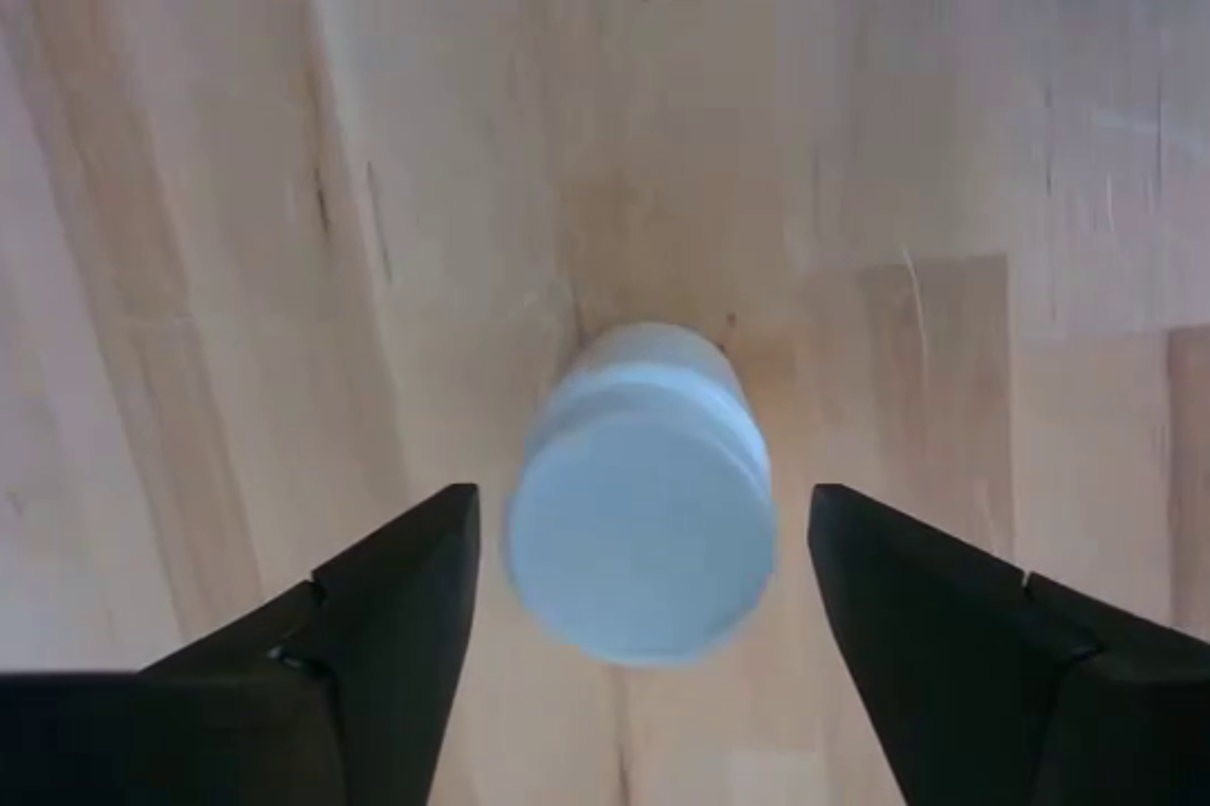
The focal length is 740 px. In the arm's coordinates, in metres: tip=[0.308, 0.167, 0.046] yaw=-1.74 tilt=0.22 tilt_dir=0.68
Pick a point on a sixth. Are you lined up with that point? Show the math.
Sixth: at (637, 493)
Where the gripper would land: (662, 525)
Offset right in the image: about -0.003 m
Offset up in the image: about 0.010 m
Image right, in the arm's axes = (cos(yaw), sin(yaw)) = (cos(-1.74), sin(-1.74)) = (-0.168, -0.986)
Image up, in the arm's axes = (-sin(yaw), cos(yaw)) = (0.986, -0.168)
Move = offset right * image right + offset up * image up = -0.003 * (-0.168, -0.986) + 0.010 * (0.986, -0.168) = (0.010, 0.001) m
Target = tip + move = (0.308, 0.167) + (0.010, 0.001) = (0.318, 0.168) m
Length of the move = sqrt(0.010^2 + 0.001^2) = 0.010 m
Lined up (within 0.02 m)? 0.010 < 0.02, so yes
